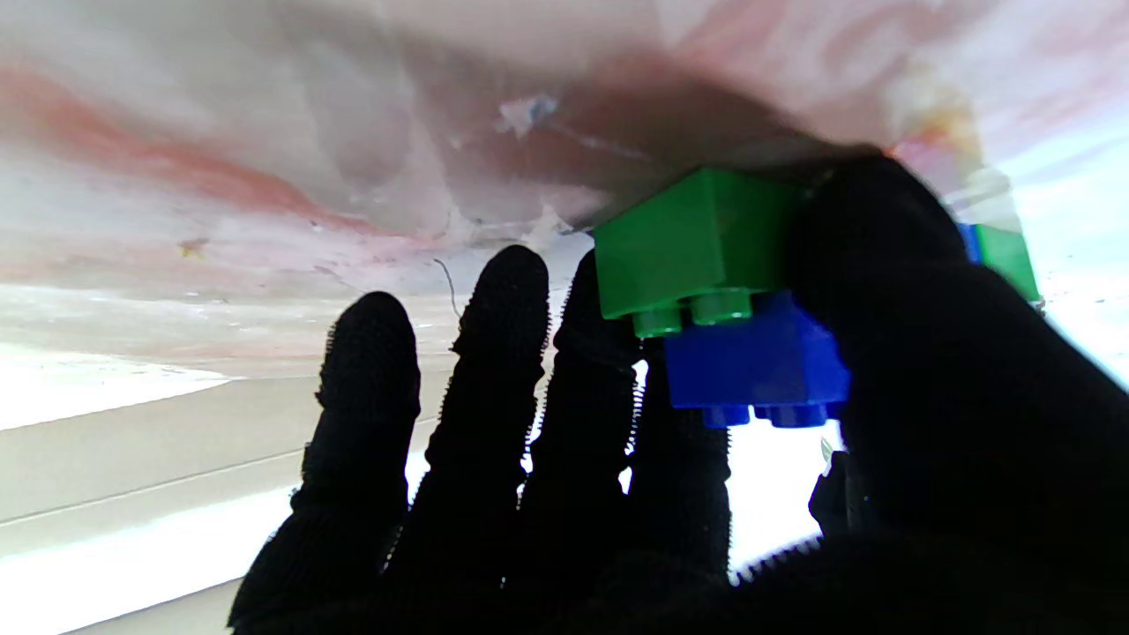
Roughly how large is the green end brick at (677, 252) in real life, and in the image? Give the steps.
Real size ≈ 3.4 cm
Opposite edges: (597, 269), (782, 232)
Size in pixels = √((782 − 597)² + (269 − 232)²) = 189 px
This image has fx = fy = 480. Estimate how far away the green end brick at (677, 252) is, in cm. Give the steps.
Depth = focal length × real size ÷ size in pixels = 480 × 3.4 ÷ 189 = 8.6 cm
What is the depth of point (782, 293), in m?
0.080
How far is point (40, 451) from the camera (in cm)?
30.6
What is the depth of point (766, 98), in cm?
6.1
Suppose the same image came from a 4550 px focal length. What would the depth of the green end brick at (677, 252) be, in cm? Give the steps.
Depth = focal length × real size ÷ size in pixels = 4550 × 3.4 ÷ 189 = 81.9 cm
